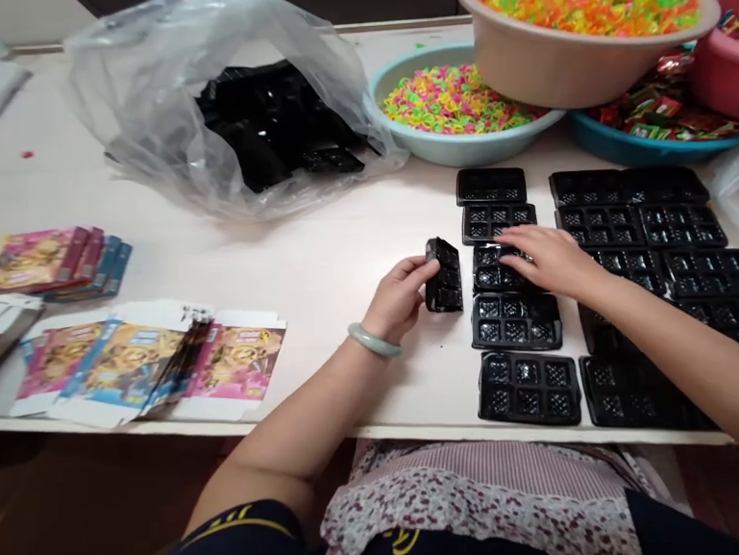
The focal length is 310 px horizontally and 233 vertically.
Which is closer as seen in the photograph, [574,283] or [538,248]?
[574,283]

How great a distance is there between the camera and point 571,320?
36.6cm

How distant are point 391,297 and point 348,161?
1.177 feet

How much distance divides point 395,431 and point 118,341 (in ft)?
1.30

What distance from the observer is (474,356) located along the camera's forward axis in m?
0.38

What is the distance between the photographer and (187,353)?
48.7cm

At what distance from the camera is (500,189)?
480 mm

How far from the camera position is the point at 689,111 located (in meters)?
0.36

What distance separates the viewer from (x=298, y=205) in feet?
1.83

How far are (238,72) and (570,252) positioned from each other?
0.60 meters

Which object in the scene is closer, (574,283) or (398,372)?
(574,283)

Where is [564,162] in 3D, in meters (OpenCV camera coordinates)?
(0.350, -0.275, 0.477)

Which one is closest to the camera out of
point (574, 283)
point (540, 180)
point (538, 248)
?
point (574, 283)

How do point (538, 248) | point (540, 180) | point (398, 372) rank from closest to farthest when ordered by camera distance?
point (538, 248)
point (398, 372)
point (540, 180)

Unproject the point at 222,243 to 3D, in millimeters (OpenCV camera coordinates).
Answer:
(-237, -77, 577)

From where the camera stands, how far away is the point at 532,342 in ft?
1.20

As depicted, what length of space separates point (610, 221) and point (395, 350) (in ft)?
1.32

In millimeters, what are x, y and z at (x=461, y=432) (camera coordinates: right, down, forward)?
(107, 235, 349)

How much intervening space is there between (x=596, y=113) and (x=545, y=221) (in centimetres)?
23.3

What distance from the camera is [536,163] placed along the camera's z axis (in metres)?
0.49

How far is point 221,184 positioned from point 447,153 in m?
0.35

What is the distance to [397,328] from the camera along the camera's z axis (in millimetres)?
333
